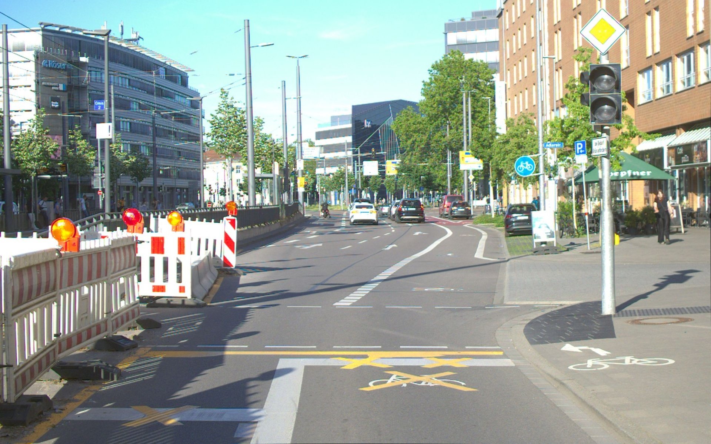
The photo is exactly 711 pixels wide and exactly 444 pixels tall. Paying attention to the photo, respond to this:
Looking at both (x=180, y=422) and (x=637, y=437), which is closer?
(x=637, y=437)

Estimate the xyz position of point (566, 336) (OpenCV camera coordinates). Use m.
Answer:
(2.35, 1.30, 13.95)

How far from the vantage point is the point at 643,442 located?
7695 millimetres

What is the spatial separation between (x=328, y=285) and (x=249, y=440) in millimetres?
15038

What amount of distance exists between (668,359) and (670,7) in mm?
54418

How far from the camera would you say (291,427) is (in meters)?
8.56

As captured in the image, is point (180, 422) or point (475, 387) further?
point (475, 387)

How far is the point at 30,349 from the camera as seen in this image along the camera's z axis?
9.03 metres

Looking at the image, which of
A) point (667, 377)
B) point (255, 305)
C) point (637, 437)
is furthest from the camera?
point (255, 305)

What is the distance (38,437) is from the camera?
815 centimetres

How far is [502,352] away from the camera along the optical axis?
42.4 feet

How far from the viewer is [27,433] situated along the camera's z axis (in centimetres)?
826

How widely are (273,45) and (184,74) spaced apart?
173 inches

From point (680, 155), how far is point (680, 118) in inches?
76.2

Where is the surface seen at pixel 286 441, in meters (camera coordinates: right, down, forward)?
(-0.42, 1.41, 8.05)

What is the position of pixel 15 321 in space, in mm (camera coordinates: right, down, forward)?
(-2272, 696, 8544)

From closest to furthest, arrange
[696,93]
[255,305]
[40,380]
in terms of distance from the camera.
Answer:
[40,380]
[255,305]
[696,93]

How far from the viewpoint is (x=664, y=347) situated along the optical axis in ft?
40.4

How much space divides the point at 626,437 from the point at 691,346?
4.49 m

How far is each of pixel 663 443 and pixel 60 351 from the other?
5077 millimetres

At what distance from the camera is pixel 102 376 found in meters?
10.5

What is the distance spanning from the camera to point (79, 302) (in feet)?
36.8
